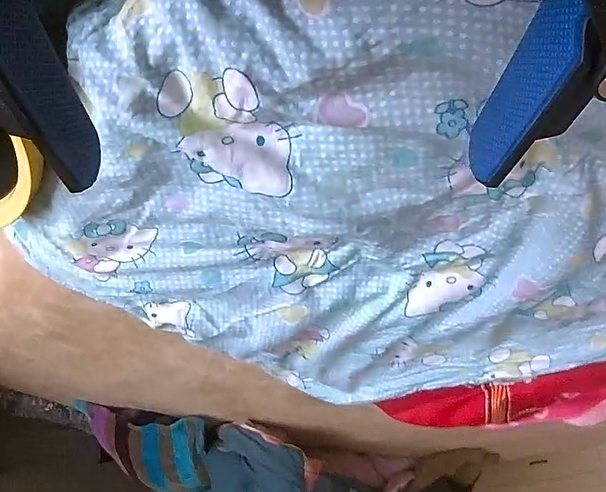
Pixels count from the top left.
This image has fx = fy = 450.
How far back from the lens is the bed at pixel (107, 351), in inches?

The distance between the lens and the bed at pixel (107, 351) is 29.5 inches.

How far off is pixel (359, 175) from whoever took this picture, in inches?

As far as I can tell, pixel (359, 175) is 12.6 inches from the camera.

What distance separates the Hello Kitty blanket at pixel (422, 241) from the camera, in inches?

The estimated depth of the Hello Kitty blanket at pixel (422, 241) from the camera is 15.7 inches.

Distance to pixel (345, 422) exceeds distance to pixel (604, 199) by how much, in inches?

The additional distance from the camera to pixel (345, 422), beyond pixel (604, 199), is 32.0 inches.

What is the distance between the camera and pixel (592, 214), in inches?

The estimated depth of pixel (592, 214) from the camera is 11.8 inches.

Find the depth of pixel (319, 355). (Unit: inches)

From where the picture was taken, pixel (319, 355) is about 23.6 inches away.

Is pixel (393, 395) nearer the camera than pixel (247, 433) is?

yes

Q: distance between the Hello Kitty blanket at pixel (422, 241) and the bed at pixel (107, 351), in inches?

The estimated distance from the bed at pixel (107, 351) to the Hello Kitty blanket at pixel (422, 241) is 24.0 inches.

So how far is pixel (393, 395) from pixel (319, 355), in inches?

As the crow flies, pixel (393, 395) to pixel (319, 355) is 6.5 inches.

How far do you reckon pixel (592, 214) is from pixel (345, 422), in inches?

Pixel (592, 214) and pixel (345, 422) sit about 37.3 inches from each other.

